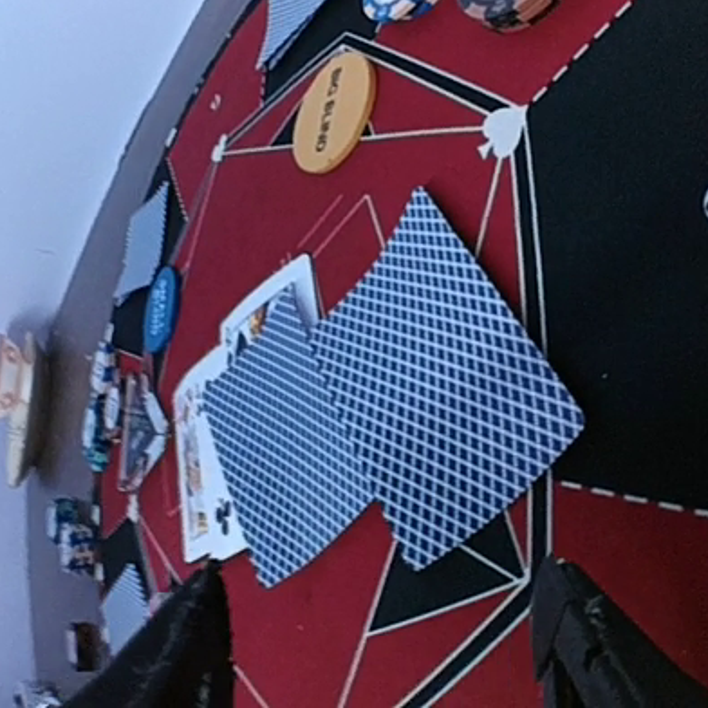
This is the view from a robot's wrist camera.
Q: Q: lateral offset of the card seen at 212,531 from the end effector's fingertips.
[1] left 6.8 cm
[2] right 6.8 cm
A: [1] left 6.8 cm
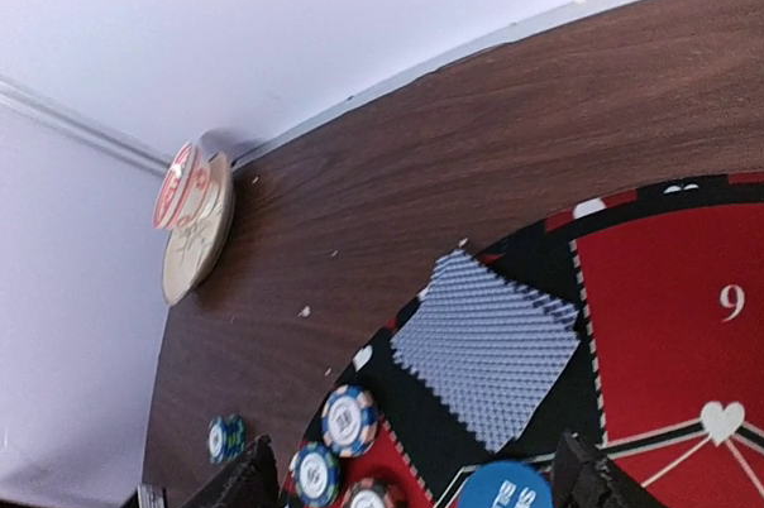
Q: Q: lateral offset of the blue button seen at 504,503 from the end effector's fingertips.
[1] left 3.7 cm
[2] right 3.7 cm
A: [2] right 3.7 cm
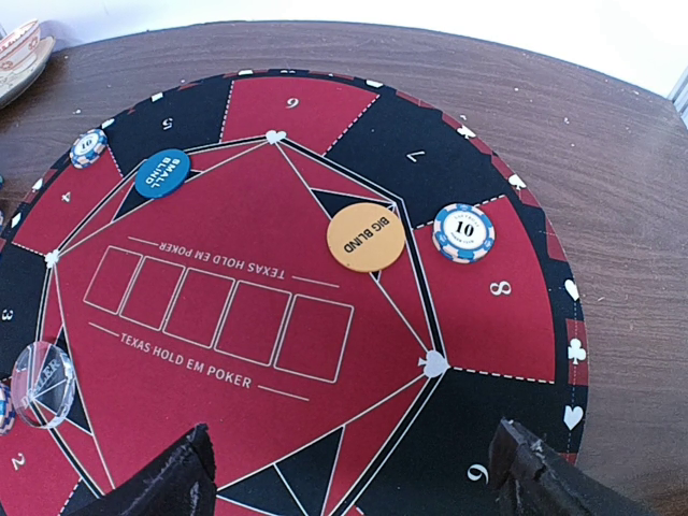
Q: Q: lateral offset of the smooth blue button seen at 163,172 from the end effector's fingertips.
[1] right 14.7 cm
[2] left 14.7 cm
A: [2] left 14.7 cm
